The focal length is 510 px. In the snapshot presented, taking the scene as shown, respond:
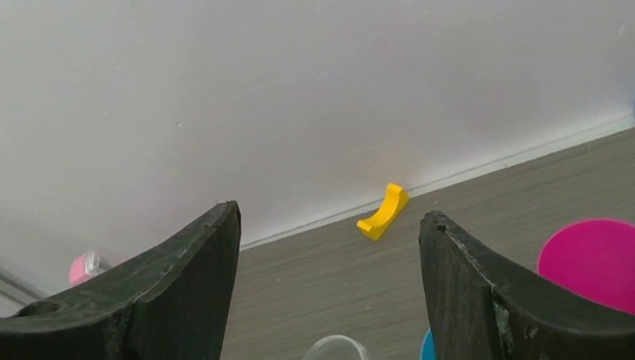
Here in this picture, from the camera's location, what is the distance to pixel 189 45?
56.4cm

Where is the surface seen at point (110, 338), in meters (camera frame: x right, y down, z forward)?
(-0.027, 0.021, 0.068)

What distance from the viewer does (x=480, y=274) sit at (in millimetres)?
93

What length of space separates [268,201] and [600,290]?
455 millimetres

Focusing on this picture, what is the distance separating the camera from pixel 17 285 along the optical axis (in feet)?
2.96

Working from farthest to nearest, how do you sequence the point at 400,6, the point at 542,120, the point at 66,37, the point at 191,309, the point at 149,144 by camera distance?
the point at 149,144 > the point at 542,120 > the point at 66,37 > the point at 400,6 > the point at 191,309

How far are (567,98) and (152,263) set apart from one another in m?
0.61

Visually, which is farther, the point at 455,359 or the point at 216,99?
the point at 216,99

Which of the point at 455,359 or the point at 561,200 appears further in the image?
the point at 561,200

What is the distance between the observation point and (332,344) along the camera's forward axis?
1.335 ft

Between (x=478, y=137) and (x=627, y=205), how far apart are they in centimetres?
18.9

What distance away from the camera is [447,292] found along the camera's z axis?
11.0 cm

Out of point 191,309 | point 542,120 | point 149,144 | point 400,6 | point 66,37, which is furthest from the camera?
point 149,144

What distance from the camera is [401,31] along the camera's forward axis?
0.54 meters

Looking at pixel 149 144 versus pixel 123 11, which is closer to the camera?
pixel 123 11

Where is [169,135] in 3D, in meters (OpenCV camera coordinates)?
(-0.189, -0.058, 0.660)

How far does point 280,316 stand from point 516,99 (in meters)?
0.41

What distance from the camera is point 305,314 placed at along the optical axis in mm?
661

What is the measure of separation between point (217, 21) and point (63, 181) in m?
0.35

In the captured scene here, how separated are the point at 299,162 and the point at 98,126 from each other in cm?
25.9

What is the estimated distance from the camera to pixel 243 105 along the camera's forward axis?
2.042ft

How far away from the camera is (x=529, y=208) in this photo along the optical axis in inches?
23.30

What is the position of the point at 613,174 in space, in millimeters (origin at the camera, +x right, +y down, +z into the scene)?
(335, -7, 562)
